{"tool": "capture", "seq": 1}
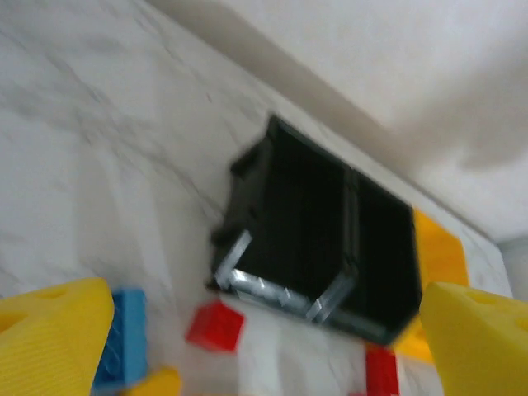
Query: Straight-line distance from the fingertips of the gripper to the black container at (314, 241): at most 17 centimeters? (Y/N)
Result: N
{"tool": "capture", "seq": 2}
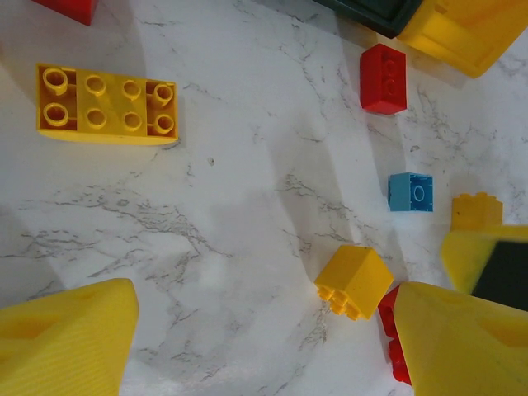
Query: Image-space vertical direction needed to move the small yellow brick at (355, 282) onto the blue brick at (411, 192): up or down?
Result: up
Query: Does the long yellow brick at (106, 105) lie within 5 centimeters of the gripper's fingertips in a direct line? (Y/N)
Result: N
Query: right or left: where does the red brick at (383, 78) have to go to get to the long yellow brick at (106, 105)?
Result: left
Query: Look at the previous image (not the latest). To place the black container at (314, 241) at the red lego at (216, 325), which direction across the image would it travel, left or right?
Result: left
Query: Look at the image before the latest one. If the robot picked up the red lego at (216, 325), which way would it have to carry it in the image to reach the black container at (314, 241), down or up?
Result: up
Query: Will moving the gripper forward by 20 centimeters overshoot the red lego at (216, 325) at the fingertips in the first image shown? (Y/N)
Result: Y
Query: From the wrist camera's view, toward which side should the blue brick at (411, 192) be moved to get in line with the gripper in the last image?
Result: left
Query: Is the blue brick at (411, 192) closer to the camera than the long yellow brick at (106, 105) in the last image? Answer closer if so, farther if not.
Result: farther
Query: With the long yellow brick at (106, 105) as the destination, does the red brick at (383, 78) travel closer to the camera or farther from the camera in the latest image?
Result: closer
